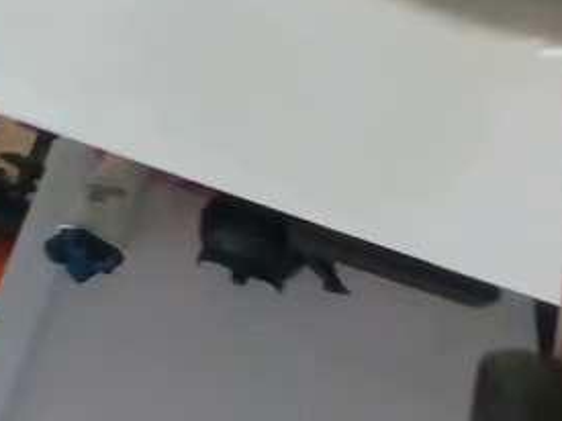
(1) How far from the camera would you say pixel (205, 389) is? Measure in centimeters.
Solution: 148.6 cm
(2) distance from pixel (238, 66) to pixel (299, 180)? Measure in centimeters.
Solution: 12.7 cm
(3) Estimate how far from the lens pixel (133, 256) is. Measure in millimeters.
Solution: 1534 mm
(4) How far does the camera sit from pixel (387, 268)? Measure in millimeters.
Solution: 1402 mm
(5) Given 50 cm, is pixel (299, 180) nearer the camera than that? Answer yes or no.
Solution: no
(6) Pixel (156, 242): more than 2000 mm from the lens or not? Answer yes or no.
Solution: no
